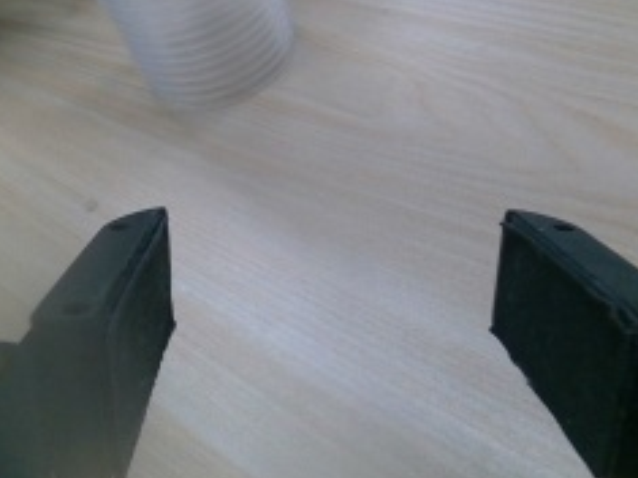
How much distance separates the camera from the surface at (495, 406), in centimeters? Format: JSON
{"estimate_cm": 15.2}
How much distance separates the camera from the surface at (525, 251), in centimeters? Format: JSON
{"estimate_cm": 9.5}
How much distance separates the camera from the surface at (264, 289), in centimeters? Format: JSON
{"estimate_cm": 18.5}
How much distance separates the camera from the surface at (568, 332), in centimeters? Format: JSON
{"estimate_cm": 8.4}
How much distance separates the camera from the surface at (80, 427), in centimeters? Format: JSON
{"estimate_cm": 7.1}
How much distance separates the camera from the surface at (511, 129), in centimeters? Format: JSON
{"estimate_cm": 20.1}
